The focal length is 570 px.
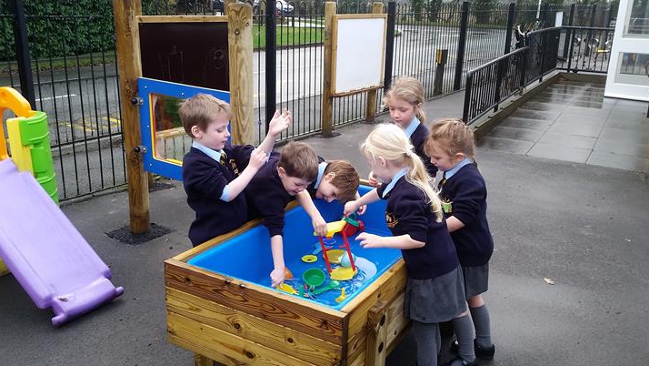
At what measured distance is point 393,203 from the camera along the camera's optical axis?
271 cm

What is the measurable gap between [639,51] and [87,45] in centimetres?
1442

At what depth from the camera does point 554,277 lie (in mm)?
4543

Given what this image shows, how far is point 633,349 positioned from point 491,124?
636 centimetres

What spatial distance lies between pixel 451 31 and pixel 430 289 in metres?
11.1

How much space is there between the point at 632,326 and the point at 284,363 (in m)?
2.61

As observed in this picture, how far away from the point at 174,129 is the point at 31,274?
206 centimetres

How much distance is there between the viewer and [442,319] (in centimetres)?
289

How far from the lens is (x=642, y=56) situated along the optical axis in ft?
40.2

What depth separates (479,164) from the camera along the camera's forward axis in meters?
7.61

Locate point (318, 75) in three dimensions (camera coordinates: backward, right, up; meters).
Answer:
(-15.75, -0.16, 2.96)

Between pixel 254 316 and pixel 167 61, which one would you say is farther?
pixel 167 61

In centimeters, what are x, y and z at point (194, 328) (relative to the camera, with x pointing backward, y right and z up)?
(-279, -64, -71)

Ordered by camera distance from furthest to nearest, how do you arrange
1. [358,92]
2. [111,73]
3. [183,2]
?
[111,73]
[358,92]
[183,2]

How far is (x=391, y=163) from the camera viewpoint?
2720 mm

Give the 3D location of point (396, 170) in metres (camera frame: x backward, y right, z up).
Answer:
(-2.74, 0.35, 0.06)

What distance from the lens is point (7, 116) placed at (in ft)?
30.6

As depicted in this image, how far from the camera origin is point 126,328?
3651 millimetres

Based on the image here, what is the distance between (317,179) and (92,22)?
15214 mm

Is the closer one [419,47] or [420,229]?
[420,229]

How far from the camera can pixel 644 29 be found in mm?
12180

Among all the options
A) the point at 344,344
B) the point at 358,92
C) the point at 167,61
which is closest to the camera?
the point at 344,344

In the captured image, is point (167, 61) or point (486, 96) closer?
point (167, 61)
